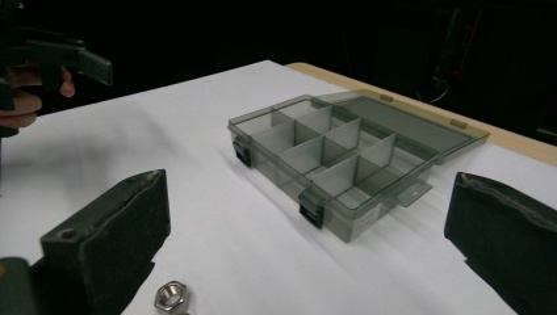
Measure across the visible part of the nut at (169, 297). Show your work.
True span ≈ 2.2 cm
Edge pixels: (156, 297), (188, 297)
Apparent span = 188 - 156 = 32 px
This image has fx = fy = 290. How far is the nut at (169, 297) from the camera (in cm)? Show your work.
Depth = focal length * true span / apparent span = 290 * 2.2 / 32 = 19.9 cm
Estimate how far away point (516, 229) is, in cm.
6.4
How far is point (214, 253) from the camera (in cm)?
23.8
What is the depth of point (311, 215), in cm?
25.5
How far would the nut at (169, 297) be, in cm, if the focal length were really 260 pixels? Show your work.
Depth = focal length * true span / apparent span = 260 * 2.2 / 32 = 17.9 cm
